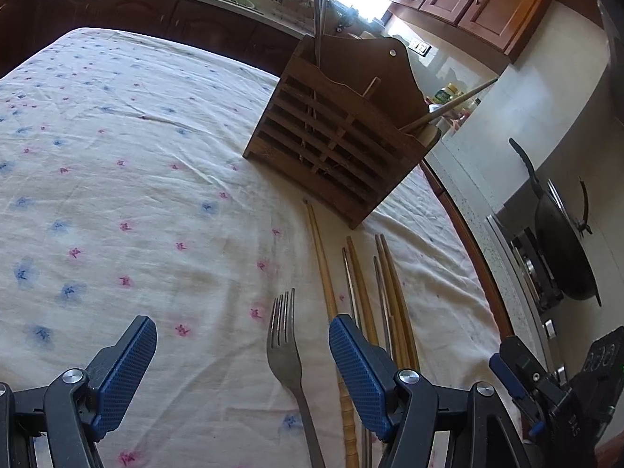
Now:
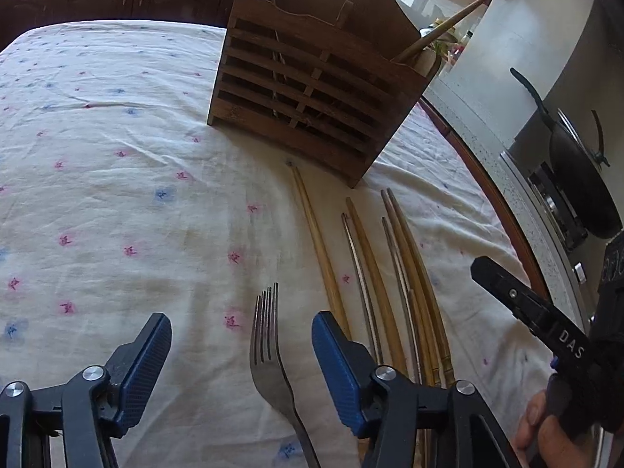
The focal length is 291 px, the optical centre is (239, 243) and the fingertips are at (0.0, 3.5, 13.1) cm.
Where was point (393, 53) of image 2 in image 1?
[404, 123]
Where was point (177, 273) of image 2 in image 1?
[218, 270]
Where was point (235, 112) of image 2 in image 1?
[268, 151]
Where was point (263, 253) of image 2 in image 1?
[281, 267]
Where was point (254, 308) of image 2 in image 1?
[272, 306]
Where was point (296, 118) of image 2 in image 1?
[317, 165]
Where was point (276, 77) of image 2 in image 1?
[307, 128]
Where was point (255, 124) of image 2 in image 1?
[283, 164]
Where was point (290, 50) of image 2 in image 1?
[323, 109]
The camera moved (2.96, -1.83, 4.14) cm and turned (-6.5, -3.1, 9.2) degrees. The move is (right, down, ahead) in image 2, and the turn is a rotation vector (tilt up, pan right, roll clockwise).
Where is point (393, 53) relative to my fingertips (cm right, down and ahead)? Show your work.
In image 1: (404, 123)
Lens distortion: too large to triangulate
Estimated depth ≈ 18.0 cm
Right of the camera ≈ 12.9 cm
Down from the camera ≈ -15.9 cm
From the fingertips = (right, down, depth) - fingertips = (12.9, -15.9, 18.0) - (0.0, 3.5, 13.1) = (12.9, -19.4, 4.9) cm
Would closing now pinch that exact spot? no
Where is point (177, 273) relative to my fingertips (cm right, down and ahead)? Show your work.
In image 1: (218, 270)
Lens distortion: small
With the camera's turn undone = (218, 270) rotated by (6.5, 3.1, -9.2) degrees = (236, 239)
Shift in x = 236 - 177 = 59 px
Pixels from centre = 236 - 239 = -3 px
Depth = (focal length · move right - pixels from centre · move ahead) / shift = (291 · 2.96 - (-3) · 4.14) / 59 = (861.36 - (-12.42)) / 59 = 873.78 / 59 = 14.8 cm
Right of the camera = (x - centre x) · depth / focal length = (177 - 239) · 14.8 / 291 = -3.2 cm
Down from the camera = (y - centre y) · depth / focal length = (273 - 243) · 14.8 / 291 = 1.5 cm
From the fingertips = (right, down, depth) - fingertips = (-3.2, 1.5, 14.8) - (0.0, 3.5, 13.1) = (-3.2, -2.0, 1.7) cm
Would closing now pinch that exact spot? no
